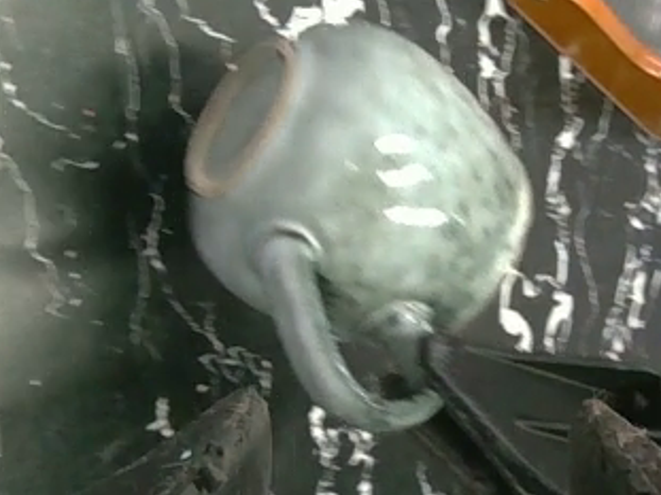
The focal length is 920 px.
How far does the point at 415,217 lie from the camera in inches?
10.20

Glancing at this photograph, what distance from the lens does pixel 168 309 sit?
1.137 ft

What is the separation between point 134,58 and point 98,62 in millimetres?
13

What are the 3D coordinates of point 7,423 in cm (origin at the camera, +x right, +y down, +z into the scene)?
(-10.6, 5.9, 31.3)

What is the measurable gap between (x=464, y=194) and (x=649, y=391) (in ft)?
0.282

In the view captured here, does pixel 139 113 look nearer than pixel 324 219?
No

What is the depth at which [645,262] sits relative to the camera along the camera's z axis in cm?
58.0

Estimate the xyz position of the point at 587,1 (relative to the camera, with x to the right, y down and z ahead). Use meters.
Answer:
(0.118, -0.113, 0.417)

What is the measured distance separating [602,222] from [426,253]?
305 millimetres

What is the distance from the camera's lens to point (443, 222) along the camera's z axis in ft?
0.862

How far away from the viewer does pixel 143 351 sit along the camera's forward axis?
0.342 meters

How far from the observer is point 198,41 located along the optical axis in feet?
1.102

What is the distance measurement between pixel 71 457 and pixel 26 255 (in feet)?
0.246

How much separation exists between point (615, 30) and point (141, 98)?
0.236 meters

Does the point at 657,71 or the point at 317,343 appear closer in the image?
the point at 317,343

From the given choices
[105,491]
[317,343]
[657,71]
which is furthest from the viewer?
[657,71]

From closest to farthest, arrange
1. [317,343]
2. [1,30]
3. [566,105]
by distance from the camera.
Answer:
[317,343] < [1,30] < [566,105]

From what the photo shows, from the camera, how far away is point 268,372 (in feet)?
1.258

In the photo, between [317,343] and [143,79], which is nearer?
[317,343]

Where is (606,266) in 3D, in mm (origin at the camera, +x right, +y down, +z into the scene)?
(170, 12, 550)

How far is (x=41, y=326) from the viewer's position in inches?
12.39

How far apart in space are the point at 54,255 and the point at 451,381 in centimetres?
13.9

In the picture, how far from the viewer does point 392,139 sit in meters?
0.256
